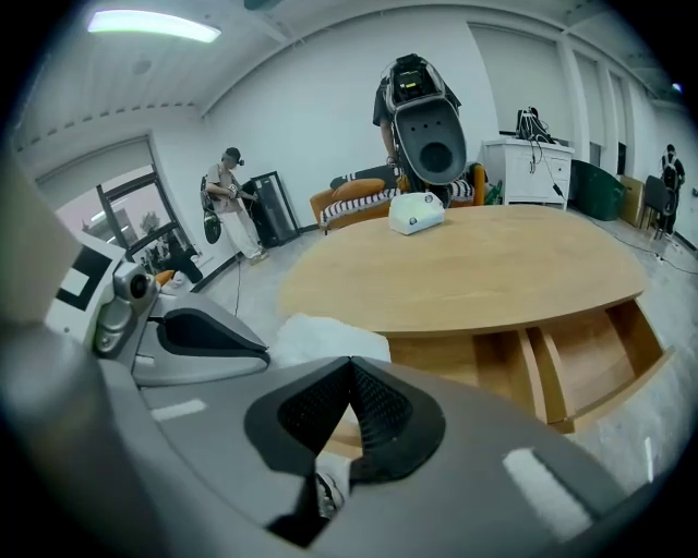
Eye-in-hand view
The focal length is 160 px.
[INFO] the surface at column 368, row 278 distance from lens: 0.30 m
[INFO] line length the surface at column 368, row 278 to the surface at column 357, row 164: 2.05 m
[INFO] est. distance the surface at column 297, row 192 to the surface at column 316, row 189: 0.31 m
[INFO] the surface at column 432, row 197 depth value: 0.40 m
